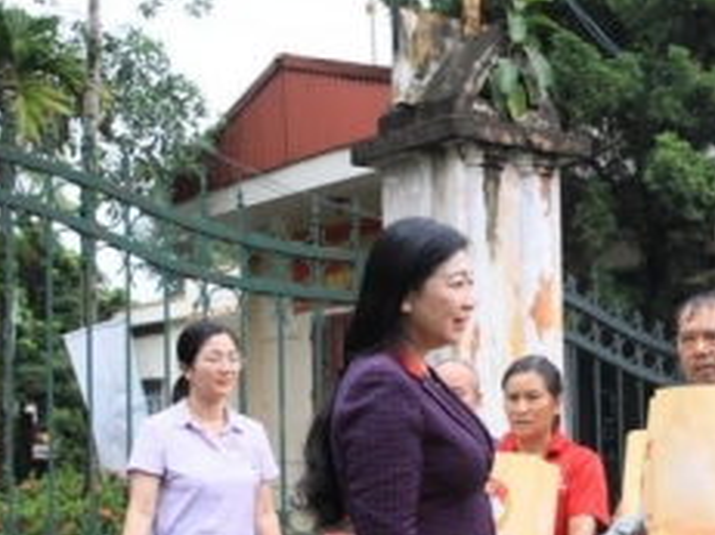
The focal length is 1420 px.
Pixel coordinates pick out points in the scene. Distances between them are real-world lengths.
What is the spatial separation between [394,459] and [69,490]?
8929mm

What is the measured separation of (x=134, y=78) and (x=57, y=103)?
9.53 feet

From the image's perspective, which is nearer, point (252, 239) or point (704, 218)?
point (252, 239)

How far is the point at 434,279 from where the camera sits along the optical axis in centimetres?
295

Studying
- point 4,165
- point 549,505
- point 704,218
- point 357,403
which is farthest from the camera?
point 704,218

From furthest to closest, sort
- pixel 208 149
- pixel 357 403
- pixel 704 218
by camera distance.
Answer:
pixel 208 149 > pixel 704 218 > pixel 357 403

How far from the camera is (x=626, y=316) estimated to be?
8343 millimetres

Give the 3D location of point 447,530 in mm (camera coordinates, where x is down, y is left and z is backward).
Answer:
(546, -183, -2949)

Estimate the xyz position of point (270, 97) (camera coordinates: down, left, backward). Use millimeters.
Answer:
(-1872, 918, -16483)

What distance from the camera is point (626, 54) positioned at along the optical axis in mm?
10040

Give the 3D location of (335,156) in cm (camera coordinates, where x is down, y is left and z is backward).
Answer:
(-101, 17, -1336)

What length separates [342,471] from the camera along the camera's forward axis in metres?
2.89

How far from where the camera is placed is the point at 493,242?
6.94m

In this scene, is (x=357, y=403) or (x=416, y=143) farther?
(x=416, y=143)

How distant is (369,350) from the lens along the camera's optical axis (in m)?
2.98

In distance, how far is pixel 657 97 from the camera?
388 inches

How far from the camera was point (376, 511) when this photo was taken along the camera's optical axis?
9.14 ft

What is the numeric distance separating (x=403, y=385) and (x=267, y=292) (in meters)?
4.08

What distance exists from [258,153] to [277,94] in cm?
70

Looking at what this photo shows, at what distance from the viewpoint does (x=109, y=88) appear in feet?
53.0

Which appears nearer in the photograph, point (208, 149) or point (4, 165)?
point (4, 165)

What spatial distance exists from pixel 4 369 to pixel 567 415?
2.99 meters

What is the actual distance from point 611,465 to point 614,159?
2415 mm
